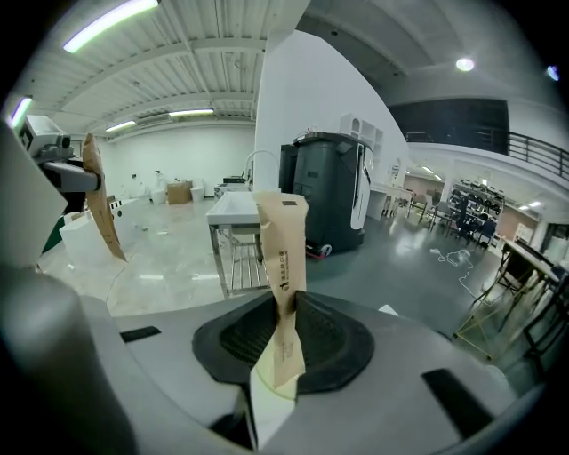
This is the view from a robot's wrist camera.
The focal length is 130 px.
farther from viewpoint the surface at (x=180, y=220) vs the surface at (x=189, y=154): The surface at (x=189, y=154)
farther from viewpoint the surface at (x=204, y=160) vs the surface at (x=389, y=217): The surface at (x=204, y=160)
farther from viewpoint the surface at (x=200, y=169) vs the surface at (x=190, y=287): The surface at (x=200, y=169)
point-to-point distance the surface at (x=180, y=220)–the surface at (x=189, y=154): 2.76m
the surface at (x=203, y=253) depth (from camera): 1.53m
Euclidean distance the surface at (x=389, y=217) to the surface at (x=203, y=253): 4.02m
